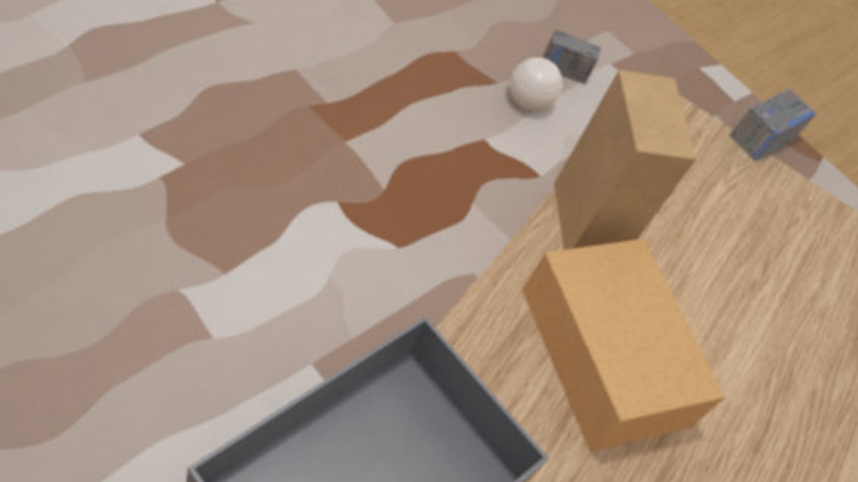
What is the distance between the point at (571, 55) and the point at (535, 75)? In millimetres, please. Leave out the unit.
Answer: 87
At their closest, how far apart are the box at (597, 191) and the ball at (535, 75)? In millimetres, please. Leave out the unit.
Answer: 88
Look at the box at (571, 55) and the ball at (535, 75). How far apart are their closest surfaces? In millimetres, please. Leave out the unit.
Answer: 34
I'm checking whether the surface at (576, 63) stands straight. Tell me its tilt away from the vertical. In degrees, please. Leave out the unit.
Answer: 0
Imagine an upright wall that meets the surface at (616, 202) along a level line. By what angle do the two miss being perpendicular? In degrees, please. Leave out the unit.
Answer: 90
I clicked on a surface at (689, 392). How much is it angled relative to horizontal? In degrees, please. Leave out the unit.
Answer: 0
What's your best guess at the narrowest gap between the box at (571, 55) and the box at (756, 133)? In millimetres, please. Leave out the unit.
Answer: 181
